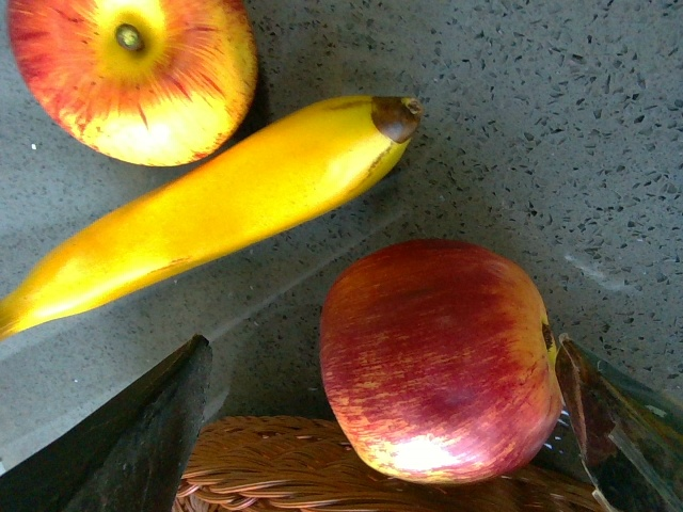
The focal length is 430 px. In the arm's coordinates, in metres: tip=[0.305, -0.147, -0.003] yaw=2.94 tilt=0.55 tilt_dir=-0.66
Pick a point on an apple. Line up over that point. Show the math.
Apple: pixel (438, 358)
Spot straight below the gripper: (387, 341)
Error right in the image ≈ 0.013 m
Error up in the image ≈ -0.002 m
Image right, in the arm's axes = (cos(yaw), sin(yaw)) = (cos(2.94), sin(2.94)) = (-0.980, 0.200)
Image up, in the arm's axes = (-sin(yaw), cos(yaw)) = (-0.200, -0.980)
Move = error right · image right + error up · image up = 0.013 · (-0.980, 0.200) + (-0.002) · (-0.200, -0.980) = (-0.012, 0.005) m
Target = tip + move = (0.305, -0.147) + (-0.012, 0.005) = (0.293, -0.142) m
Length of the move = √((-0.012)² + 0.005²) = 0.013 m
Lined up before the move (within 0.02 m)? 0.013 < 0.02, so yes
